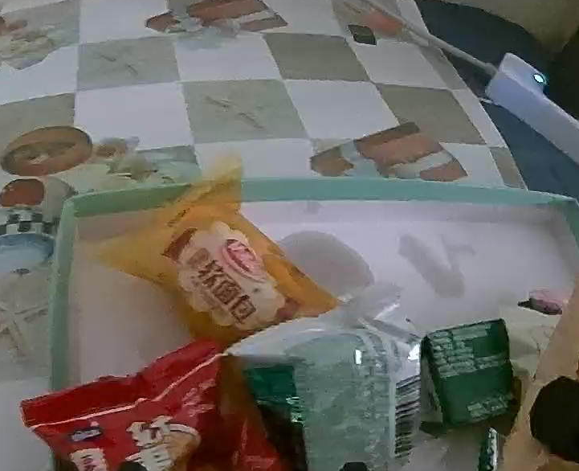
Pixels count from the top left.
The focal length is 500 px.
**Depth of the red snack bag near [153, 440] from the viewer? (in inches)**
About 5.4 inches.

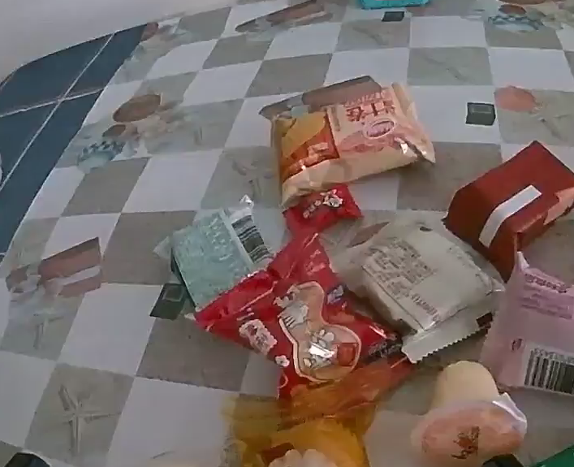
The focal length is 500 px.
**Depth of the spot at [450, 335] from the viewer? (in inches)**
About 8.6 inches.

